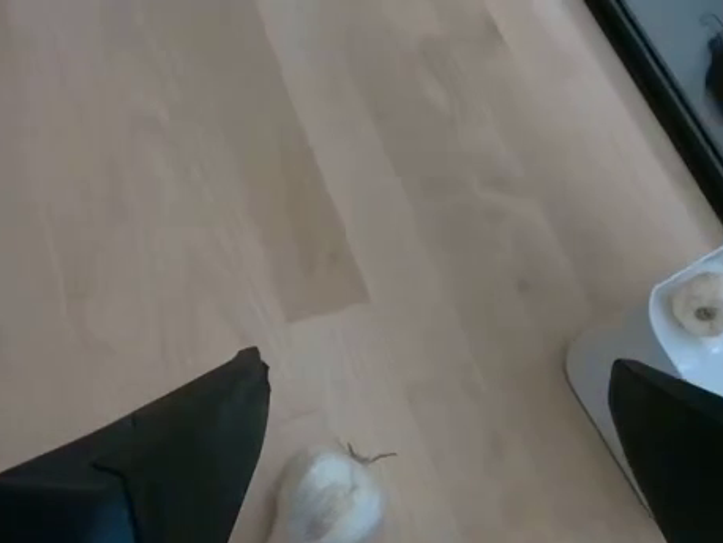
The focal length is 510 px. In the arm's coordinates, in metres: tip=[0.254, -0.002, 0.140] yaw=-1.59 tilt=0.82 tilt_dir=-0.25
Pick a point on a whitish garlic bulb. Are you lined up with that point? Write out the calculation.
Whitish garlic bulb: at (709, 300)
Where the gripper would land, going straight down: (344, 457)
Offset right in the image: about 0.213 m
Offset up in the image: about 0.095 m
Image right, in the arm's axes = (cos(yaw), sin(yaw)) = (cos(-1.59), sin(-1.59)) = (-0.019, -1.000)
Image up, in the arm's axes = (-sin(yaw), cos(yaw)) = (1.000, -0.019)
Move = offset right * image right + offset up * image up = 0.213 * (-0.019, -1.000) + 0.095 * (1.000, -0.019) = (0.091, -0.215) m
Target = tip + move = (0.254, -0.002) + (0.091, -0.215) = (0.345, -0.217) m
Distance to move = sqrt(0.091^2 + (-0.215)^2) = 0.233 m
Lined up (within 0.02 m)? 0.233 >= 0.02, so no
